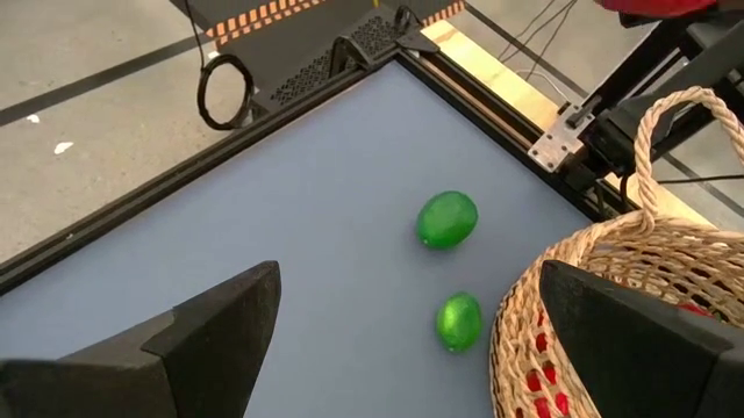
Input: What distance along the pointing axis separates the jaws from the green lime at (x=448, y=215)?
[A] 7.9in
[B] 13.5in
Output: B
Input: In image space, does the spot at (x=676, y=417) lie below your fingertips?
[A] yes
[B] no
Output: A
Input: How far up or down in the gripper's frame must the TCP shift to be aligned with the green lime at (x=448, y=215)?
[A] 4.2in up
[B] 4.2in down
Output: B
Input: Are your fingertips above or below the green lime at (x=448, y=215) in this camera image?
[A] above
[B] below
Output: B
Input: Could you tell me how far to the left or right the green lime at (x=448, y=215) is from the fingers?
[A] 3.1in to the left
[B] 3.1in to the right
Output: B
